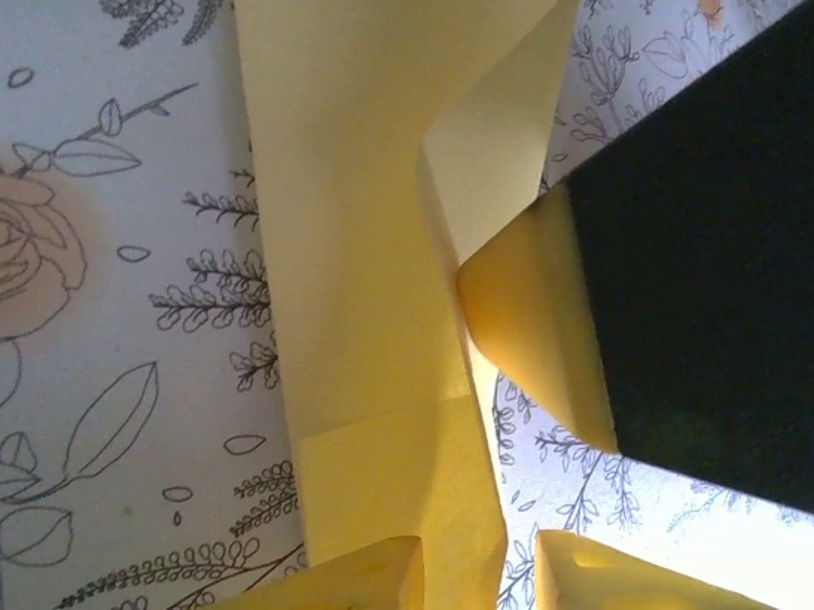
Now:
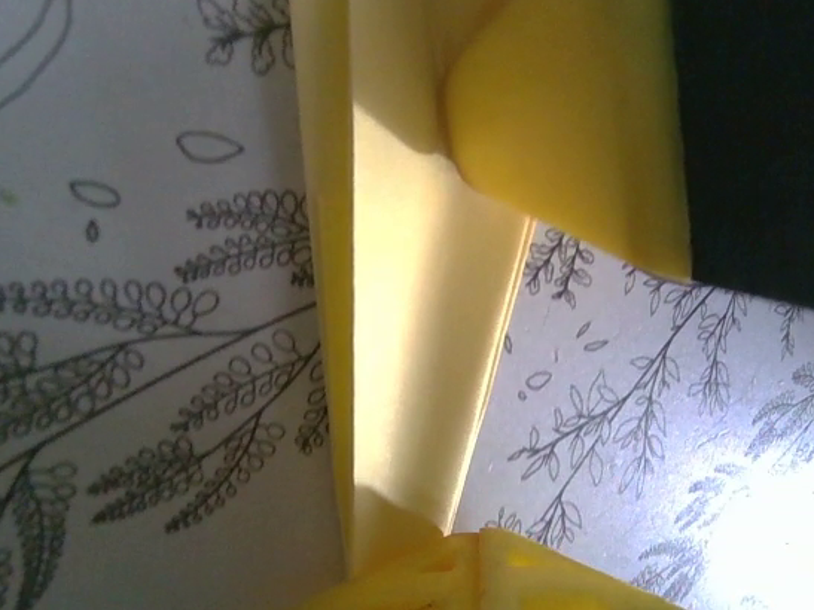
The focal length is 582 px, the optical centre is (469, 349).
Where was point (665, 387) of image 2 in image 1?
[588, 523]
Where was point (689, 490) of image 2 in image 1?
hidden
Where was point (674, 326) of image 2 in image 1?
[585, 475]
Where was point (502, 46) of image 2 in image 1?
moved
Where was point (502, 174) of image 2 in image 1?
moved
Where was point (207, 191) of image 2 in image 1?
[245, 472]
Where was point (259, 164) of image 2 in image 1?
[276, 445]
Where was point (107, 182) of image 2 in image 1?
[184, 484]
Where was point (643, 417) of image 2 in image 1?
hidden
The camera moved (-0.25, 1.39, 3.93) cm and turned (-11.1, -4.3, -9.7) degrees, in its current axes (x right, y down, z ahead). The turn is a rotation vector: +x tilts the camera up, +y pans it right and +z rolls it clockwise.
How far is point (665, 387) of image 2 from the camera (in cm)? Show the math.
Match in image 1: (588, 523)
Lens distortion: small
Without the rotation = (588, 523) rotated by (11.1, 4.3, 9.7) degrees = (607, 428)
Parallax in x = 607 - 665 = -58 px
Pixels from centre = 607 - 469 = 138 px
Depth = (focal length * move right - pixels from centre * move ahead) / parallax = (582 * (-0.25) - 138 * 3.93) / (-58) = (-145.5 - 542.34) / (-58) = -687.84 / (-58) = 11.9 cm
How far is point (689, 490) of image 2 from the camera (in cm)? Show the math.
Match in image 1: hidden, so can't triangulate
Depth ~ 12.9 cm
